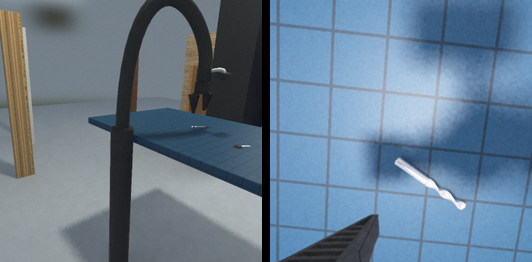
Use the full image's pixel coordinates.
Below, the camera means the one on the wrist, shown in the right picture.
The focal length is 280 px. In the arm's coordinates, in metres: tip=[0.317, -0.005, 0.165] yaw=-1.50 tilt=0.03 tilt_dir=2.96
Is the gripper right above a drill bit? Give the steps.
Drill bit: pixel (427, 182)
Spot straight below the gripper: (456, 175)
Error right in the picture ≈ -0.022 m
Error up in the picture ≈ -0.003 m
Picture right, in the arm's axes = (cos(yaw), sin(yaw)) = (cos(-1.50), sin(-1.50)) = (0.071, -0.997)
Picture up, in the arm's axes = (-sin(yaw), cos(yaw)) = (0.997, 0.071)
Move = error right * picture right + error up * picture up = -0.022 * (0.071, -0.997) + (-0.003) * (0.997, 0.071) = (-0.005, 0.022) m
Target = tip + move = (0.317, -0.005) + (-0.005, 0.022) = (0.312, 0.017) m
Distance to move = sqrt((-0.005)^2 + 0.022^2) = 0.023 m
Lined up (within 0.02 m)? 0.023 >= 0.02, so no
